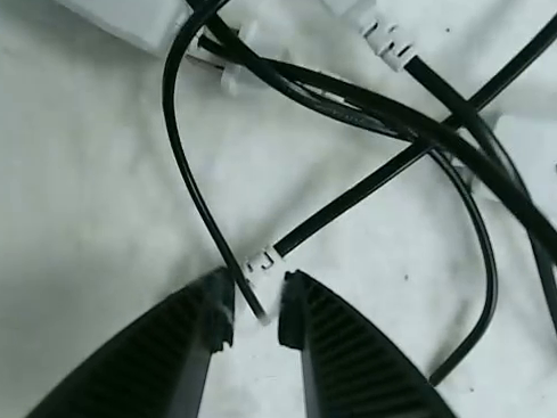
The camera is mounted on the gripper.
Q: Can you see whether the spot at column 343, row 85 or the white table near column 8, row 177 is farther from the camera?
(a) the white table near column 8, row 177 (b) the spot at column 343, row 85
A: (a) the white table near column 8, row 177
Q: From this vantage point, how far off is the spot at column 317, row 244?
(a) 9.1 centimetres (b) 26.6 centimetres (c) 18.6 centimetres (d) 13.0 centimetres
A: (c) 18.6 centimetres
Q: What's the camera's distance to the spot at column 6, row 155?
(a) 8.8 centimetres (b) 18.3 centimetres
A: (b) 18.3 centimetres
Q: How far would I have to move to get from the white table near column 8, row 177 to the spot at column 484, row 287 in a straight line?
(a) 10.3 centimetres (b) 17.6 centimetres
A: (b) 17.6 centimetres
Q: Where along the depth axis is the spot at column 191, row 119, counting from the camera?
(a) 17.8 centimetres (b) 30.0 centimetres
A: (a) 17.8 centimetres
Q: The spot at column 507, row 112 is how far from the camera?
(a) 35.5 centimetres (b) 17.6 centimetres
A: (b) 17.6 centimetres
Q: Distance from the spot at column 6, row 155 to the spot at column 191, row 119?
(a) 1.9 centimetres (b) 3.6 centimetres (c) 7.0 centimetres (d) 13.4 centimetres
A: (c) 7.0 centimetres
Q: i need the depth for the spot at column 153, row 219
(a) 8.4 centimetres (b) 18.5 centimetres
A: (b) 18.5 centimetres
